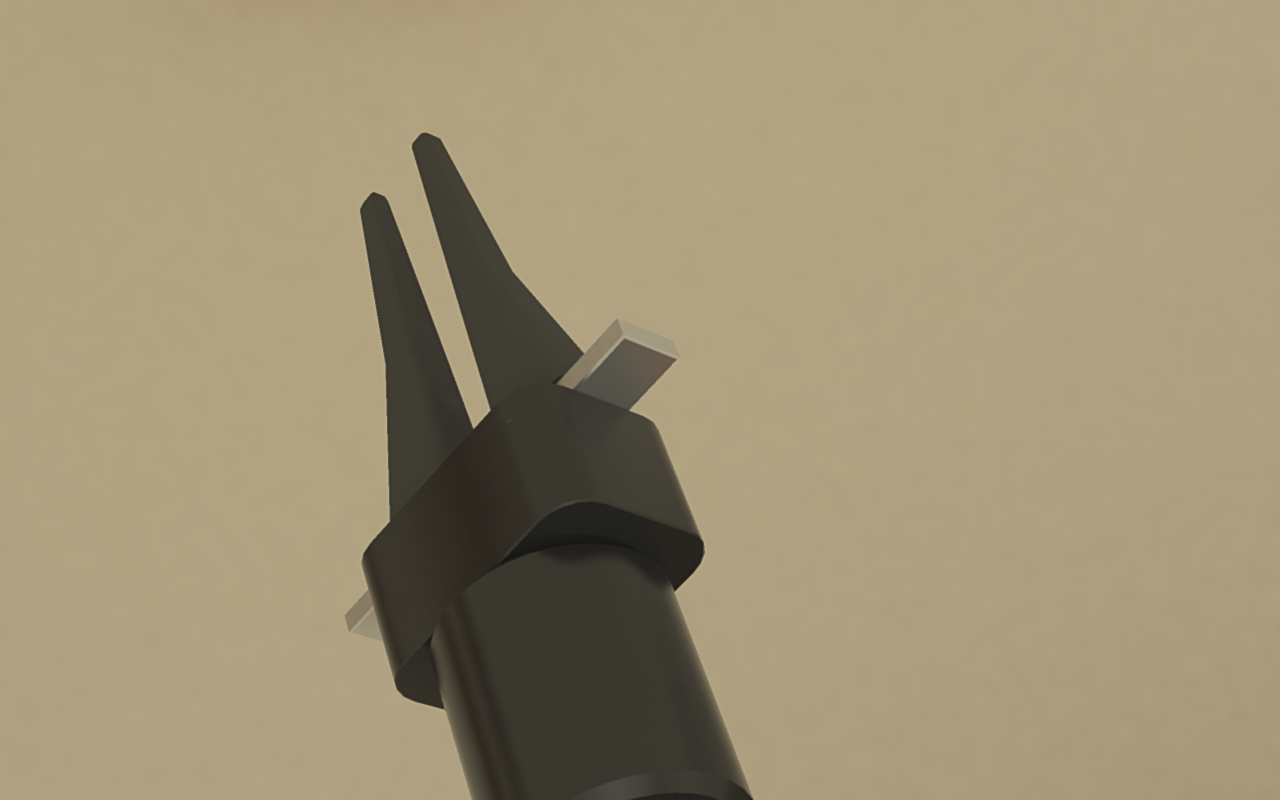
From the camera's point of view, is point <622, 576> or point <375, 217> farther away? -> point <375, 217>
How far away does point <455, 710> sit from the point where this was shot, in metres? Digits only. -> 0.531
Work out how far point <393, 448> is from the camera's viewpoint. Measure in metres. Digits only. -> 0.606
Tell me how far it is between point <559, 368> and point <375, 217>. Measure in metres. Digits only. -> 0.103
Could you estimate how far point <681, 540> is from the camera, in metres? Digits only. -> 0.550
